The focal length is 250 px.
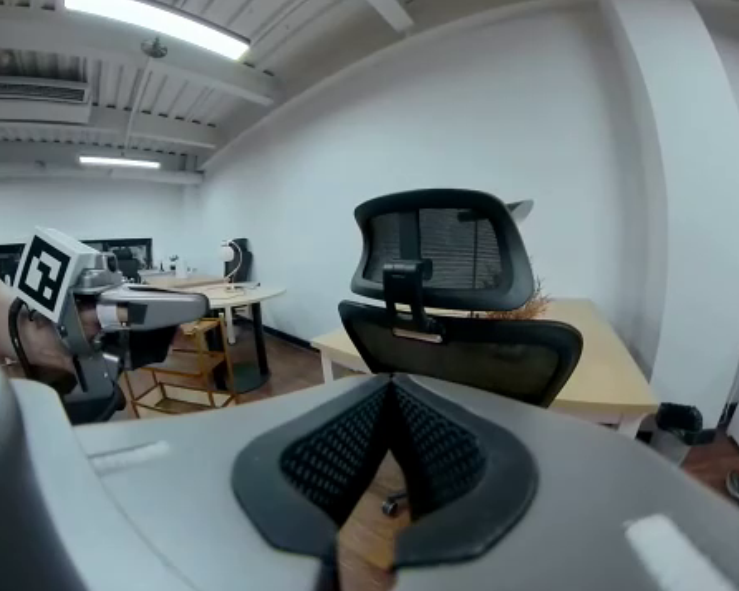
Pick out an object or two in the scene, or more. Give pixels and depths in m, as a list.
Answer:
- chair [446, 302]: 0.350 m

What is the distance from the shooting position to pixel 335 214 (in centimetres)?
199.8

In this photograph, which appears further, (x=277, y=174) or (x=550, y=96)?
(x=277, y=174)

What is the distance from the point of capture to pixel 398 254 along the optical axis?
403 mm

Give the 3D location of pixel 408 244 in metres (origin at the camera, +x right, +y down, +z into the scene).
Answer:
(0.059, -0.078, 0.371)

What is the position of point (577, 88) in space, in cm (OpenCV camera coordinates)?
(113.0, -109.5, 79.9)

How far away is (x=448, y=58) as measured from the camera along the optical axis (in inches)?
45.25

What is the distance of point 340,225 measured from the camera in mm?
1990

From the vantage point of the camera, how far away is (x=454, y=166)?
1.349 m

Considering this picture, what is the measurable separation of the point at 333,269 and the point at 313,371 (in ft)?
2.942

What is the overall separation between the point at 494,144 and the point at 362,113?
42.44 inches

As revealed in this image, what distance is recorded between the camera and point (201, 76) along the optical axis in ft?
4.913

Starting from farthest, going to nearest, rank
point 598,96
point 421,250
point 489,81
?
1. point 489,81
2. point 598,96
3. point 421,250

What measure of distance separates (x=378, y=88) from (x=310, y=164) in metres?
0.904

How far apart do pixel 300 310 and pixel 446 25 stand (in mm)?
2690

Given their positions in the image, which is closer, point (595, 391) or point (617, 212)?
point (595, 391)

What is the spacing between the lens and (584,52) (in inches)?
26.96

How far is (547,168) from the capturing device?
1.045 meters
